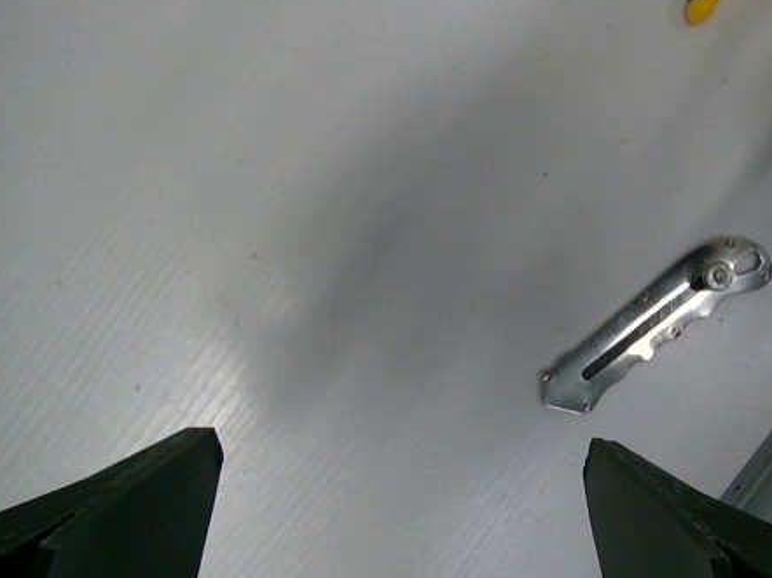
Sideways, where's the pliers compared to the fingertips in centimeters? Round it. Answer: 13 cm to the right, roughly.
Please estimate how far the pliers lies ahead of the gripper tips along its pointing axis. Measure in centimeters. Round it. Answer: About 25 cm along the axis.
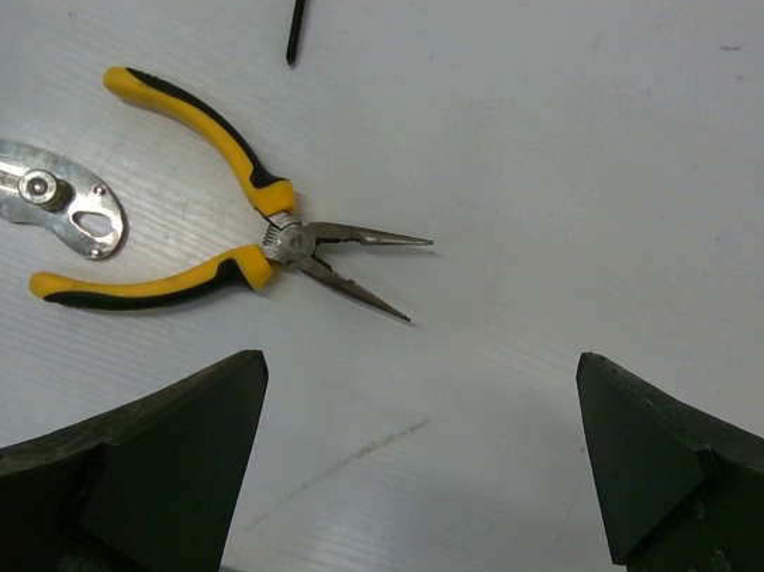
Sideways, where's the yellow-handled pliers compared to the fingertips in centimeters? Round it. Answer: 6 cm to the left, roughly.
Please estimate how far the yellow-handled pliers lies ahead of the gripper tips along its pointing axis. Measure in centimeters. Round it. Answer: About 8 cm along the axis.
